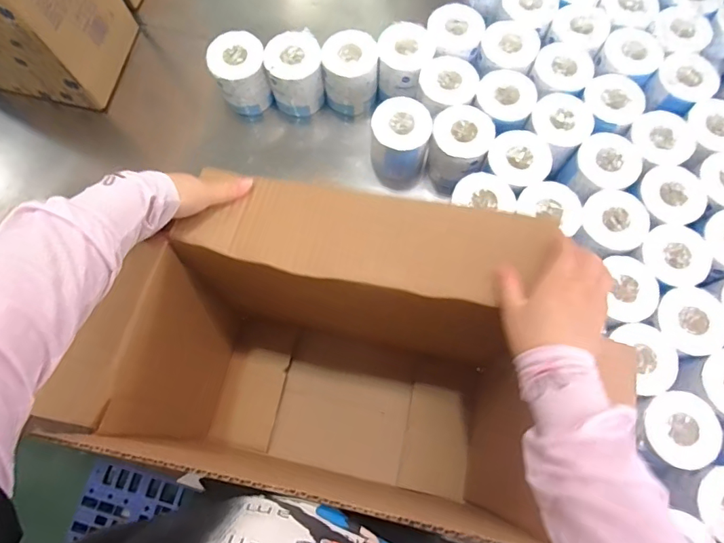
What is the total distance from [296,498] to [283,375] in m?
0.436

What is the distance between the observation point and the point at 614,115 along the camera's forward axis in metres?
0.771

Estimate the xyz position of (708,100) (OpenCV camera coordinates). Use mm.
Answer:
(576, -285, 772)

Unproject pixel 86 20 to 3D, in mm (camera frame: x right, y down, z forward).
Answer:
(-485, -441, 817)

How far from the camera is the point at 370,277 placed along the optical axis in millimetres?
480

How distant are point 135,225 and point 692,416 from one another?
2.369 ft

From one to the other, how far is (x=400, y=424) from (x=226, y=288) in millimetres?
360

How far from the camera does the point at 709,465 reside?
0.619 meters

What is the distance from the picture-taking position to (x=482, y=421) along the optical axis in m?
0.713

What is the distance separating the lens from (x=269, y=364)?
743 millimetres

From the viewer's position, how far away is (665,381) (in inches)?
25.53

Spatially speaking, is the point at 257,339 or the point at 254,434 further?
the point at 257,339

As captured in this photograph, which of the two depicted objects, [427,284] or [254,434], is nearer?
[427,284]

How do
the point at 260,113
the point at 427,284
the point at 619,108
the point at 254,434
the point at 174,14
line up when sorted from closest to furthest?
the point at 427,284
the point at 254,434
the point at 619,108
the point at 260,113
the point at 174,14

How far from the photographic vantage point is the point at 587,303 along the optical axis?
41.2 centimetres

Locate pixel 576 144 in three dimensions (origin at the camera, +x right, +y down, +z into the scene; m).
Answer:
(0.347, -0.206, 0.751)

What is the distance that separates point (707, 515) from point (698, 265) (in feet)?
1.123

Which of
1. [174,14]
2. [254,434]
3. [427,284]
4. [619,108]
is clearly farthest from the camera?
[174,14]

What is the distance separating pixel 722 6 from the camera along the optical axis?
0.841 m

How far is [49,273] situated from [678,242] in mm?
793

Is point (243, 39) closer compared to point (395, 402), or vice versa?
point (395, 402)

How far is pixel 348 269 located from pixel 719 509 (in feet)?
1.915

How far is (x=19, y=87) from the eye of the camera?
908mm
